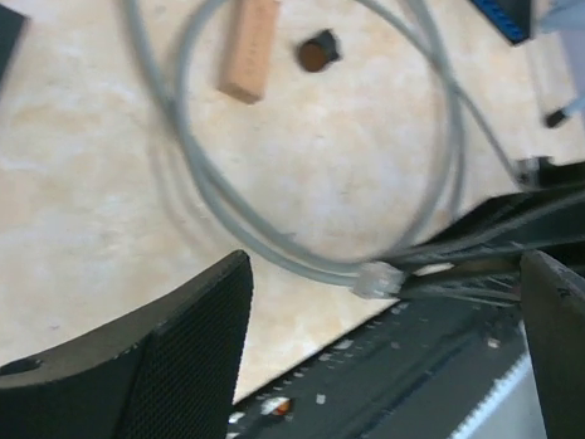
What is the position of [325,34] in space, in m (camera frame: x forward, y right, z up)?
(0.398, 0.025, 0.137)

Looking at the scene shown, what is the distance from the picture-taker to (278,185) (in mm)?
367

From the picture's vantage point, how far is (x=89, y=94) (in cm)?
30.2

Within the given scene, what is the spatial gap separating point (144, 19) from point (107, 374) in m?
0.290

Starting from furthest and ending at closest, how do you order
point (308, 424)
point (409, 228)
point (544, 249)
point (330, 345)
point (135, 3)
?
point (409, 228), point (330, 345), point (308, 424), point (135, 3), point (544, 249)

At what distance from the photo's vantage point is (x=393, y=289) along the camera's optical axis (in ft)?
0.711

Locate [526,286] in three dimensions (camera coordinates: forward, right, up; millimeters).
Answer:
(133, 60, -17)

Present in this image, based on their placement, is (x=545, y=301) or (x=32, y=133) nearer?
(x=545, y=301)

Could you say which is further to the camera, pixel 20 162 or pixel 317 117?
pixel 317 117

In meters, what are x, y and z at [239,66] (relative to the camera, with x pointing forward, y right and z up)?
(0.345, -0.031, 0.096)

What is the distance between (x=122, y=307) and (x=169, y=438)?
21.0 centimetres

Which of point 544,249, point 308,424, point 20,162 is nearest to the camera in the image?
point 544,249

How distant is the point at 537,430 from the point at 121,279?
1.394 ft

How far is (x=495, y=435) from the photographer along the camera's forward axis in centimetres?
46.3

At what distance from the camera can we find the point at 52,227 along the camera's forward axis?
0.283 m

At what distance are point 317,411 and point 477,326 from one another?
0.185 metres

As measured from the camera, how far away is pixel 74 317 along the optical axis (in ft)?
0.929

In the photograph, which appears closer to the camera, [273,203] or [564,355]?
[564,355]

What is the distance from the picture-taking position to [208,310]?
0.115 m

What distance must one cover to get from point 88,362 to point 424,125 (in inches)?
16.93

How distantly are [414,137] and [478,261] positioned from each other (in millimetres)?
268

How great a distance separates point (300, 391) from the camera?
35.2 cm

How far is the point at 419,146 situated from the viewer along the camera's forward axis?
0.464 meters
